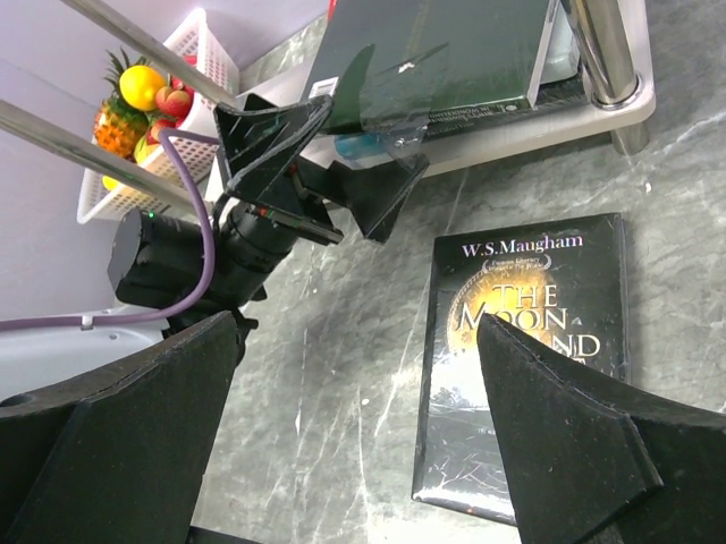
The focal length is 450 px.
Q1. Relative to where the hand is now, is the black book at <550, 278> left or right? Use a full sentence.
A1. In the photo, the black book at <550, 278> is found to the right of the gripper.

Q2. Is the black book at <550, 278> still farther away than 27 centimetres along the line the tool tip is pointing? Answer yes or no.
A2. No

